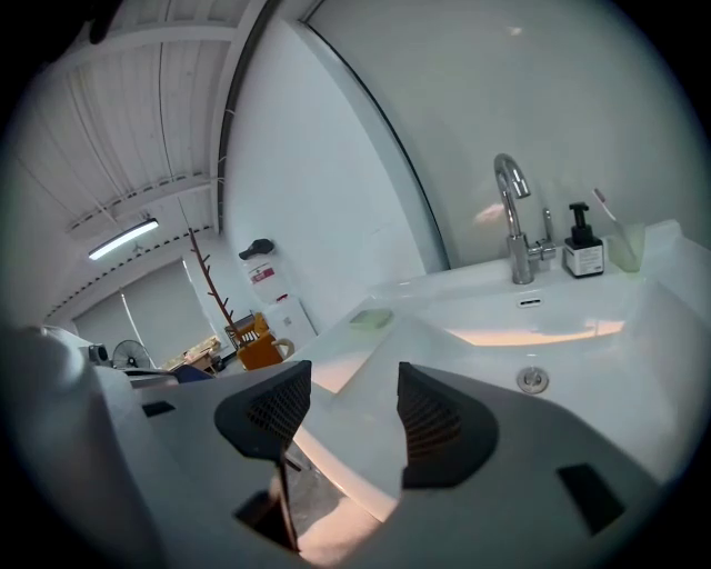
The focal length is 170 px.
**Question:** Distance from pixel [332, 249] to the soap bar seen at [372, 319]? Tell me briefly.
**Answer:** ~41.3 cm

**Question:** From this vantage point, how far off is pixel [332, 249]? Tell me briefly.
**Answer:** It's 76.4 cm away.

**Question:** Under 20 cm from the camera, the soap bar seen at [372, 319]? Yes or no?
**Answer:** No

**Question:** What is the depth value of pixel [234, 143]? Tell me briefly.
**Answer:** 112.3 cm from the camera.

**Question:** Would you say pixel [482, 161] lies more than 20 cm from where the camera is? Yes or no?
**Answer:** Yes

